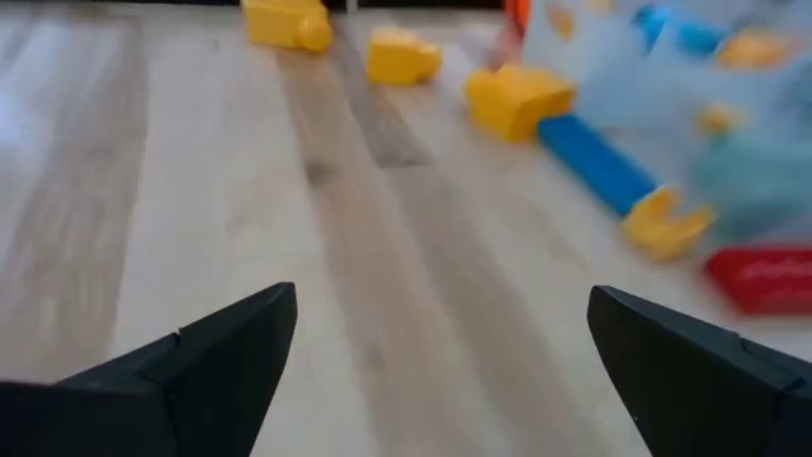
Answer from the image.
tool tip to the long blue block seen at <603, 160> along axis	171 mm
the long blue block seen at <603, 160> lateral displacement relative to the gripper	right by 116 mm
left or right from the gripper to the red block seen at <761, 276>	right
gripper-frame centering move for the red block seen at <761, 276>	right by 161 mm, then down by 35 mm
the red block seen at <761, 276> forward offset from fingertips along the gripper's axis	83 mm
